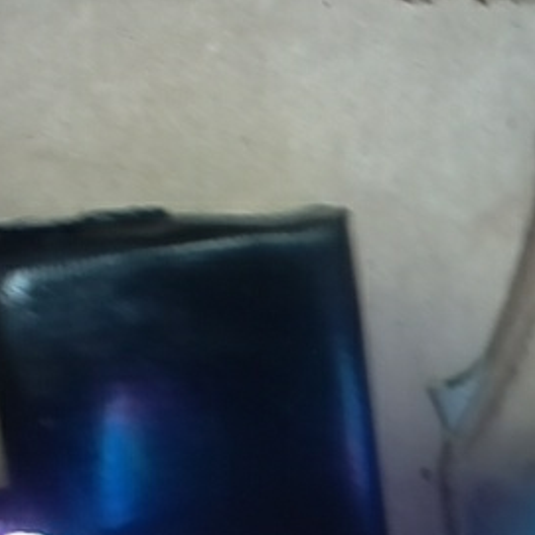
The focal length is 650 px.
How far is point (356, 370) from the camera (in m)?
0.071
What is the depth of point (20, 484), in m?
0.071
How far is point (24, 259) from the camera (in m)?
0.068
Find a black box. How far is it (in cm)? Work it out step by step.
Pixel: (184, 405)
Edges: (2, 439), (368, 391)
Span in the image = √((368 − 2)² + (439 − 391)²) = 369 px
Physical span ≈ 4.1 cm
Distance = focal length × physical span ÷ span in the image = 650 × 4.1 ÷ 369 = 7.2 cm
